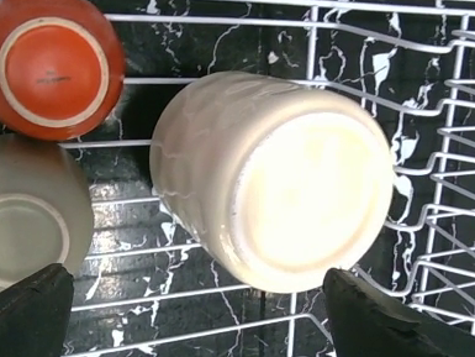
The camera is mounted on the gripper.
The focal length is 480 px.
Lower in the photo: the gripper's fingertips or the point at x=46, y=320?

The point at x=46, y=320.

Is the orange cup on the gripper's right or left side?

Left.

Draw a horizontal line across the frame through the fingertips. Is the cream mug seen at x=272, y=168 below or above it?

Above.

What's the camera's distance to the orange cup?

16.9 centimeters.

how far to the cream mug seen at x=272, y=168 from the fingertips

5.2 centimeters.

